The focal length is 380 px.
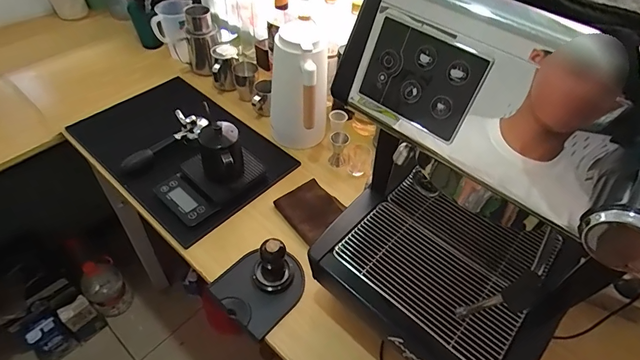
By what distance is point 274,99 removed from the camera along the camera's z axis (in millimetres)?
835

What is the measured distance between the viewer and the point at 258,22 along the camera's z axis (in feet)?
3.371

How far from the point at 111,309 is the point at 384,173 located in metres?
1.375

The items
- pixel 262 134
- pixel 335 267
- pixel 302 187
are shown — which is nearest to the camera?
pixel 335 267

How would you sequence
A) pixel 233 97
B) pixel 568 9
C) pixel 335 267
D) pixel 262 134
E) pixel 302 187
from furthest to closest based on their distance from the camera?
pixel 233 97
pixel 262 134
pixel 302 187
pixel 335 267
pixel 568 9

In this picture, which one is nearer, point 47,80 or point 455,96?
point 455,96

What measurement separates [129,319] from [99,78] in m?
0.953

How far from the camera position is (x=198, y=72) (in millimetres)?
1030

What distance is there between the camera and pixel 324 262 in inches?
21.24

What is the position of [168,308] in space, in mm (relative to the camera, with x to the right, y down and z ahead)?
(-603, 510, 1512)

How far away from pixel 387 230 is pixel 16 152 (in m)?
0.794

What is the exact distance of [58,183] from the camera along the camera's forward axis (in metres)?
1.044

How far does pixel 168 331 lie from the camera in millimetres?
1466

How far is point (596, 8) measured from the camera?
0.854 ft

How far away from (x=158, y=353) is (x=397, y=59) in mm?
1499

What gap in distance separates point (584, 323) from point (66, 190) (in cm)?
125.9

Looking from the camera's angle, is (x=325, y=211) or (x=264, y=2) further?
(x=264, y=2)

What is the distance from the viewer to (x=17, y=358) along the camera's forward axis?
134.8 centimetres

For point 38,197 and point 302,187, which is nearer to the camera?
point 302,187

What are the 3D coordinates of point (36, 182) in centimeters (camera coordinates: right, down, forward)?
(-75.8, 0.7, 101.5)

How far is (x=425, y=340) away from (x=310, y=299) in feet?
0.692

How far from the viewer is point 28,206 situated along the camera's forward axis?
107.8cm

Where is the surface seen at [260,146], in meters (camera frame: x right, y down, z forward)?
(-0.141, -0.079, 0.900)
